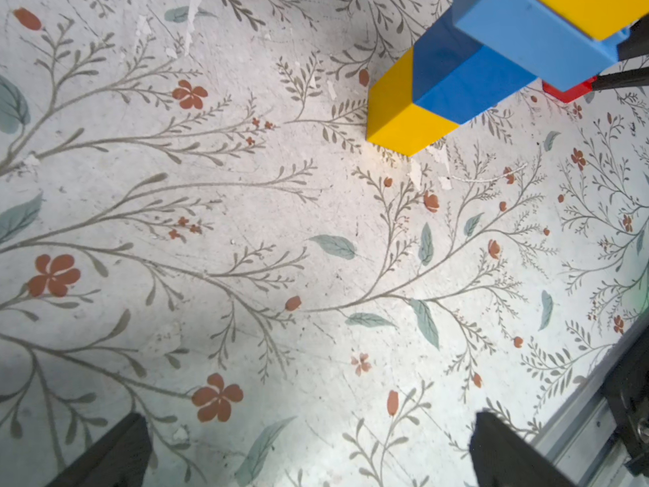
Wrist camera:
- If the robot collected items in top-down order as shown in the photo, which of the blue block at (x=499, y=15) or the yellow toy brick at (x=406, y=127) would be collected earlier?
= the blue block
- As seen from the camera, a string stretched from the yellow toy brick at (x=406, y=127) to the gripper would run in which direction, right or left?
= left
- If pixel rows were numbered from the bottom of the photo upward, which of the yellow toy brick at (x=406, y=127) or the blue block at (x=499, y=15) would sit on a higher-numbered row?
= the blue block
- Which way should the blue block at (x=499, y=15) be pushed to move it toward the middle of the photo, left or right?
= left
- Would moving the gripper left in the camera's view bring it closer to the blue block at (x=499, y=15)?
= no
